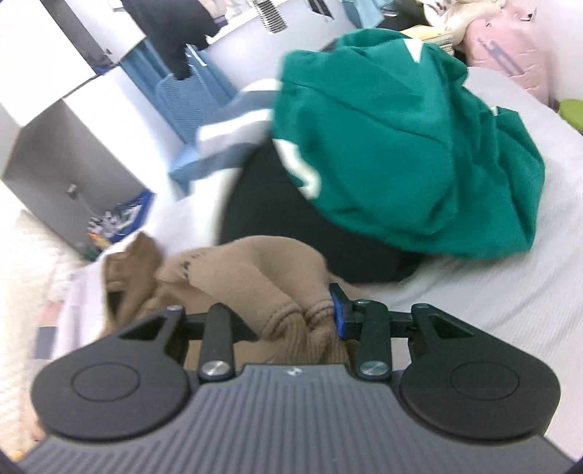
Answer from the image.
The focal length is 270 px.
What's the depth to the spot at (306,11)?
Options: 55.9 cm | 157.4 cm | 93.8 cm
157.4 cm
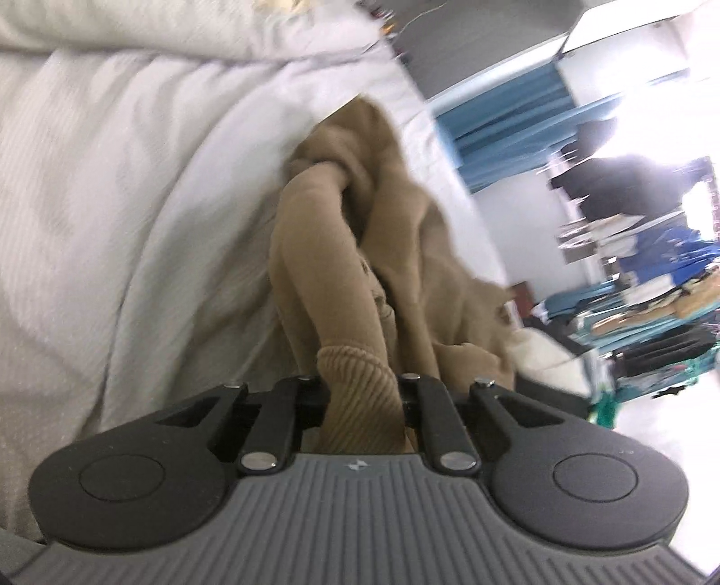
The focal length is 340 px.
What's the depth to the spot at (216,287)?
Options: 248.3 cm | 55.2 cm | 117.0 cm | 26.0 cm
26.0 cm
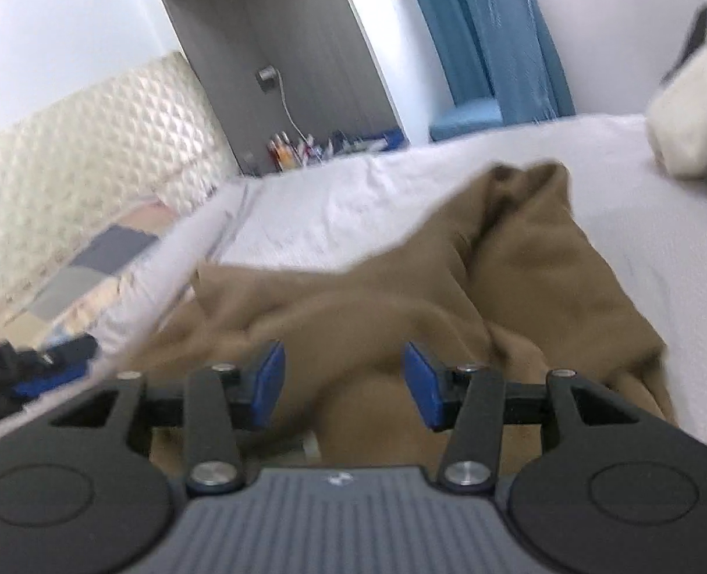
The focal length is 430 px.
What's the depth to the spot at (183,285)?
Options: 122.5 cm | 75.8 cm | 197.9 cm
75.8 cm
